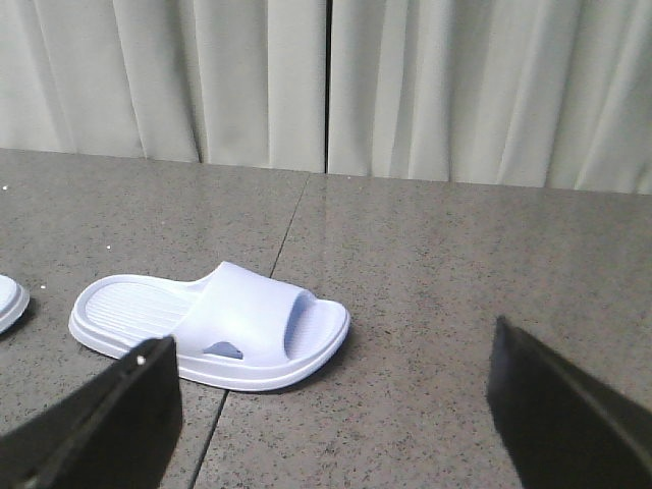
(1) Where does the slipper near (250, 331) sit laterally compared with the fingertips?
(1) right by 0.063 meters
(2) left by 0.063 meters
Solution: 2
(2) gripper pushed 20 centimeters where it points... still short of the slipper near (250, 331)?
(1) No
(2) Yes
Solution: 2
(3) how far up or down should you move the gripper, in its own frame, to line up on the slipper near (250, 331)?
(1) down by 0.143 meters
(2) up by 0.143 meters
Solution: 1
